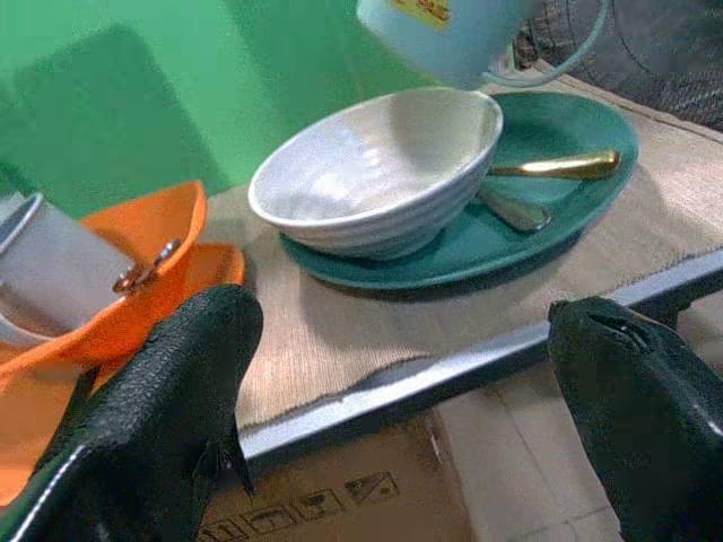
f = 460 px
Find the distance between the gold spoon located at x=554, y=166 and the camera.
10 inches.
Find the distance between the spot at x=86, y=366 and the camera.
12 inches.
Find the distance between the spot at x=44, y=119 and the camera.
16 inches.
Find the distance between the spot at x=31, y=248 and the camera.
11 inches.
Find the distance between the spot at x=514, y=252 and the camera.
8 inches.
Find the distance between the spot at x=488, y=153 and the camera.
9 inches.
